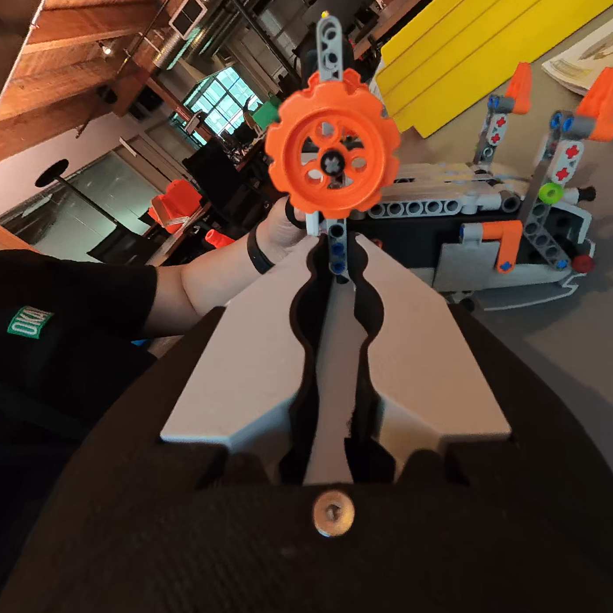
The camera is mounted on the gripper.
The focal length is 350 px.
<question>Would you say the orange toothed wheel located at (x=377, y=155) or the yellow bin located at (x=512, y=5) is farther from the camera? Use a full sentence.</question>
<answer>Of the orange toothed wheel located at (x=377, y=155) and the yellow bin located at (x=512, y=5), the one with the larger depth is the yellow bin.</answer>
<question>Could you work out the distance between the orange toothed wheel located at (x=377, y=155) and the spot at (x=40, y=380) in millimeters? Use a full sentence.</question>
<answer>The spot at (x=40, y=380) lies at a distance from the orange toothed wheel located at (x=377, y=155) of about 330 millimeters.</answer>
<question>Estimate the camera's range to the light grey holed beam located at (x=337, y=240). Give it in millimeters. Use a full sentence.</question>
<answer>From the lens, the light grey holed beam located at (x=337, y=240) is about 128 millimeters away.</answer>
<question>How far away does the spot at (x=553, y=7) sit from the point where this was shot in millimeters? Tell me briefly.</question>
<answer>The spot at (x=553, y=7) is at a depth of 299 millimeters.</answer>
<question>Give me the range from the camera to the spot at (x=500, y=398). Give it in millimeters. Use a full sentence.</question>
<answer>Measured from the camera, the spot at (x=500, y=398) is 70 millimeters away.</answer>
